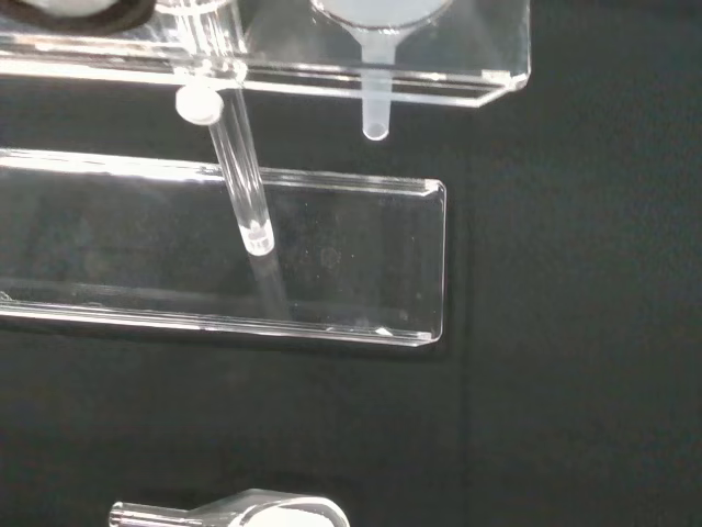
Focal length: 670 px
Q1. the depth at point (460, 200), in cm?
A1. I'd say 37.5 cm.

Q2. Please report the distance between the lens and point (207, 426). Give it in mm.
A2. Estimated at 318 mm.

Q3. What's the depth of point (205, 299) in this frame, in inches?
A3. The camera is 13.6 in from point (205, 299).

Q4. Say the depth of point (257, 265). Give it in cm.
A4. About 35.2 cm from the camera.

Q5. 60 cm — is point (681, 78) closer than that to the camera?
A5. yes

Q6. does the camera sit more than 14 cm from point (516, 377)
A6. yes

